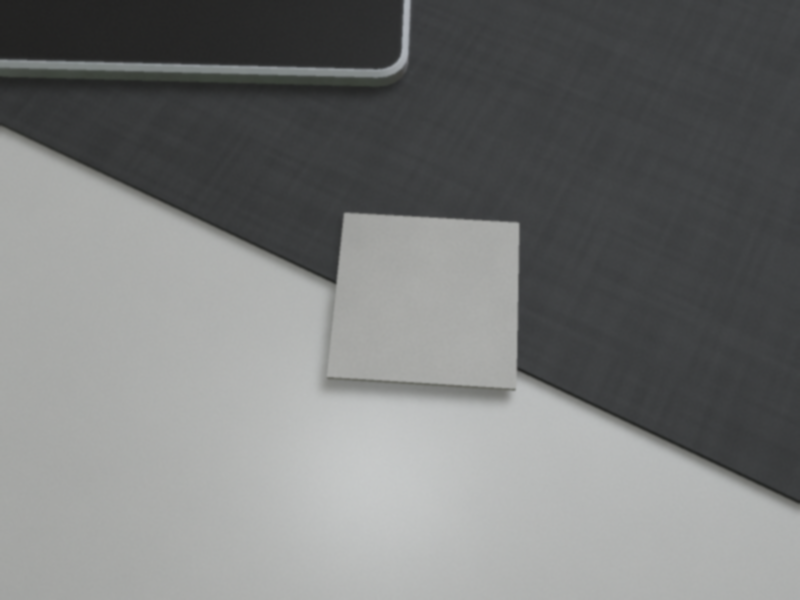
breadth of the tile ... 5.7 cm
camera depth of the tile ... 29.5 cm
